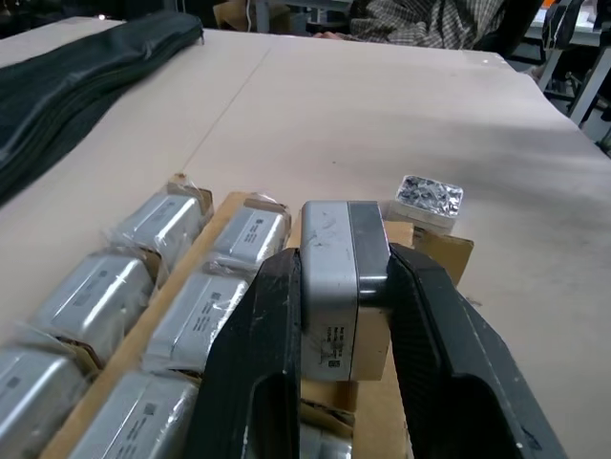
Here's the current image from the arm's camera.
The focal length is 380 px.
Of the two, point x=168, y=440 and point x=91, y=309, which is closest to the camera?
Should be point x=168, y=440.
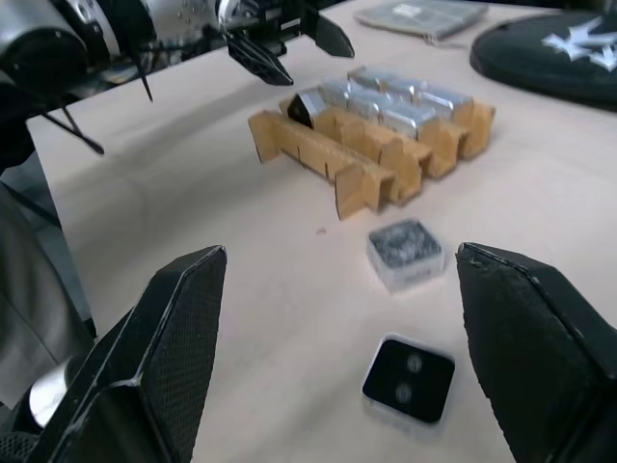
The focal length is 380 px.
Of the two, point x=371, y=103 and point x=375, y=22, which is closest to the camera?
Should be point x=371, y=103.
